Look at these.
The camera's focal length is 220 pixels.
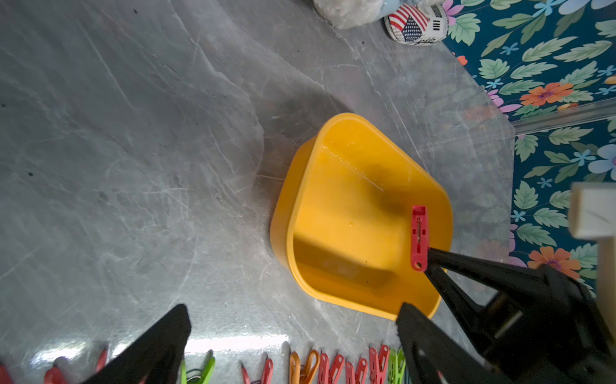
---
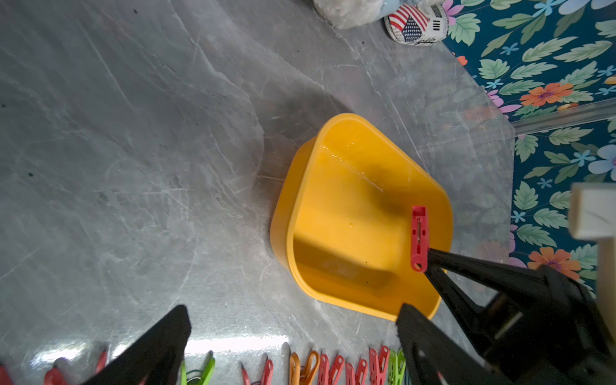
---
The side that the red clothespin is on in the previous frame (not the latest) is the right.
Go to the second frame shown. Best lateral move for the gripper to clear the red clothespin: left.
